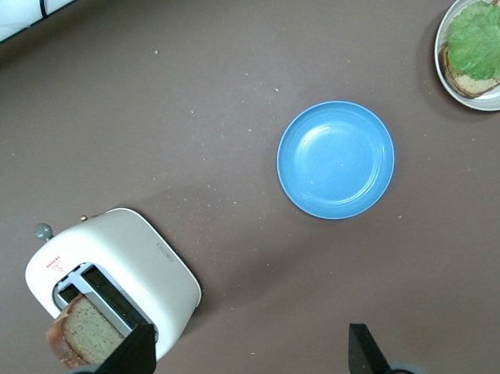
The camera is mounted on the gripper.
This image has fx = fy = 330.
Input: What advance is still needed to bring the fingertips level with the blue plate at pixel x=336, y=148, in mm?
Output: Approx. 410mm.
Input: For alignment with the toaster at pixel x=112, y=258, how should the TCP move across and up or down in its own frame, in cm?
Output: Go 20.6cm to the left and 3.1cm down.
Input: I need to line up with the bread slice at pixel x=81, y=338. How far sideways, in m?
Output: Maybe 0.226m to the left.
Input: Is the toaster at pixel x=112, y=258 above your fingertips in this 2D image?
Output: Yes.
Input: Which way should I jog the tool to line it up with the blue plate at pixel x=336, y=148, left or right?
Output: From what I can see, right.
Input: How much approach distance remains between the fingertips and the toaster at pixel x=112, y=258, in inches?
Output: 10.6in from the fingertips.
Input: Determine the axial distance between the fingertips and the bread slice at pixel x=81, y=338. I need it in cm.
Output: 22.5cm along the approach axis.
